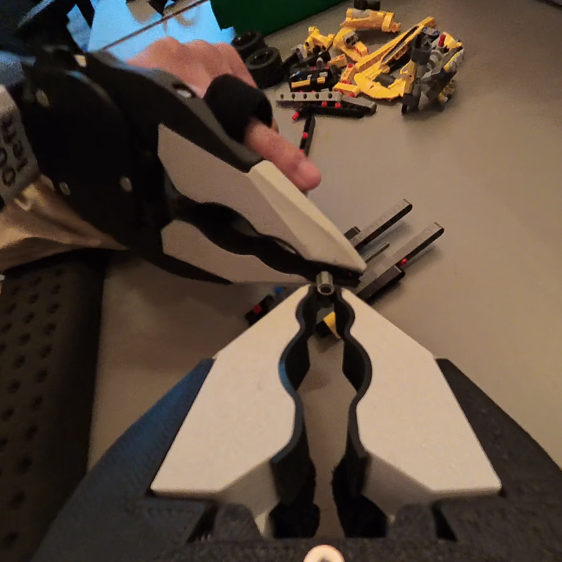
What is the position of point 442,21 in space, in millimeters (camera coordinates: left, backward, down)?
(-181, -407, -279)

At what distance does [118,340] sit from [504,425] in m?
0.297

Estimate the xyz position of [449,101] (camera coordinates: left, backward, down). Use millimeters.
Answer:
(-157, -327, -160)

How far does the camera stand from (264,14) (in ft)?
1.692

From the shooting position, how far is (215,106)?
0.166 m

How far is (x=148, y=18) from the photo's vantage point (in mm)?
748

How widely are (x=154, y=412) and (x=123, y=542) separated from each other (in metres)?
0.028

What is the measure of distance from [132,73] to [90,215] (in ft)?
0.259

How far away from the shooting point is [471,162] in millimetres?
276

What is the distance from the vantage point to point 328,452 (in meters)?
0.188

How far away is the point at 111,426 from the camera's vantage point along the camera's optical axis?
0.837 ft

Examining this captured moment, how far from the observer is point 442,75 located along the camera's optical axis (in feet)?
0.994

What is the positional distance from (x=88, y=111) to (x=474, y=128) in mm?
281

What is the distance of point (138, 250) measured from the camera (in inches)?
8.09

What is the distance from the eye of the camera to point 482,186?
25.7cm

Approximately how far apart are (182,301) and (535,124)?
319 millimetres

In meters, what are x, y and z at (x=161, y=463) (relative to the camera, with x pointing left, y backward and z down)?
(0.023, -0.068, 0.036)
